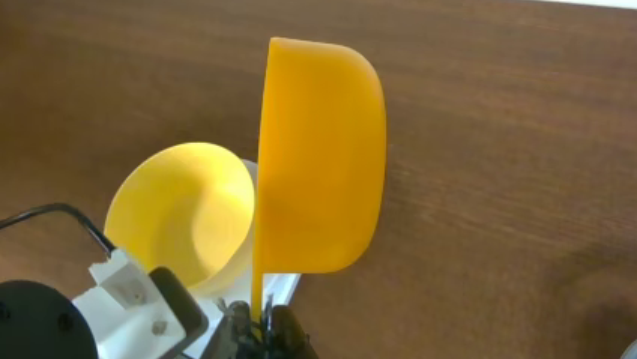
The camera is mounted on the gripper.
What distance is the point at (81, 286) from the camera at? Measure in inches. 17.0 in
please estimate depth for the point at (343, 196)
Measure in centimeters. 10.3 cm
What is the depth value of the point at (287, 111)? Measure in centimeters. 9.9 cm
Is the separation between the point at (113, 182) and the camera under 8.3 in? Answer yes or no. no
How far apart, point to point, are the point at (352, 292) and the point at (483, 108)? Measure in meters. 0.197 m
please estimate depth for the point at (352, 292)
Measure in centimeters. 38.4 cm
